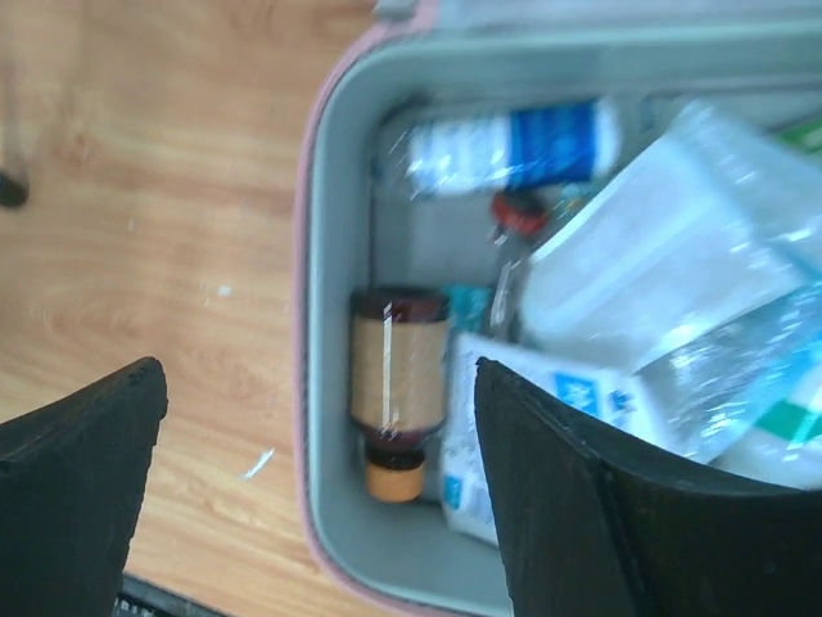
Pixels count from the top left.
Only counting the approach direction, the case at (x=781, y=58) is forward of the fingertip plane by 10.7 cm.
